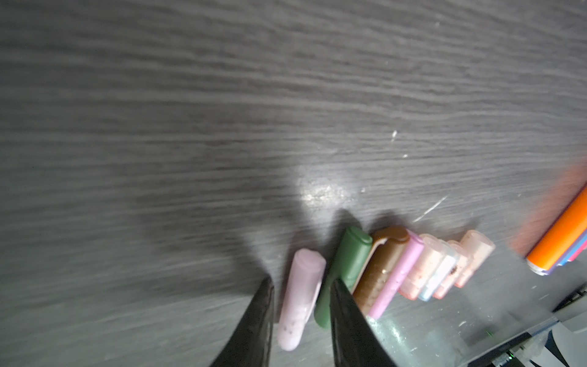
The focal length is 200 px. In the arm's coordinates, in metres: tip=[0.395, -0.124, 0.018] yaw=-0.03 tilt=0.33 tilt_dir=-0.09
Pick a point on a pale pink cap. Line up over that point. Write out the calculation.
Pale pink cap: pixel (302, 295)
Going straight down, the gripper lands at: (299, 293)
Offset right in the image ≈ 0.001 m
Offset up in the image ≈ 0.001 m
Image right, in the arm's axes = (cos(yaw), sin(yaw)) = (cos(-0.03), sin(-0.03)) = (1.000, -0.030)
Image up, in the arm's axes = (-sin(yaw), cos(yaw)) = (0.030, 1.000)
Move = offset right × image right + offset up × image up = 0.001 × (1.000, -0.030) + 0.001 × (0.030, 1.000) = (0.001, 0.001) m
Goal = tip + move = (0.395, -0.124) + (0.001, 0.001) = (0.396, -0.123) m
Distance to move = √(0.001² + 0.001²) = 0.001 m
Lined up before moving (within 0.02 m)? 0.001 < 0.02, so yes
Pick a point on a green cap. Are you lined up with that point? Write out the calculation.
Green cap: pixel (345, 264)
Going straight down, the gripper lands at: (299, 293)
Offset right in the image ≈ 0.022 m
Offset up in the image ≈ 0.012 m
Image right, in the arm's axes = (cos(yaw), sin(yaw)) = (cos(-0.03), sin(-0.03)) = (1.000, -0.030)
Image up, in the arm's axes = (-sin(yaw), cos(yaw)) = (0.030, 1.000)
Move = offset right × image right + offset up × image up = 0.022 × (1.000, -0.030) + 0.012 × (0.030, 1.000) = (0.022, 0.011) m
Goal = tip + move = (0.395, -0.124) + (0.022, 0.011) = (0.417, -0.113) m
Distance to move = √(0.022² + 0.011²) = 0.025 m
Lined up (within 0.02 m)? 0.025 ≥ 0.02, so no
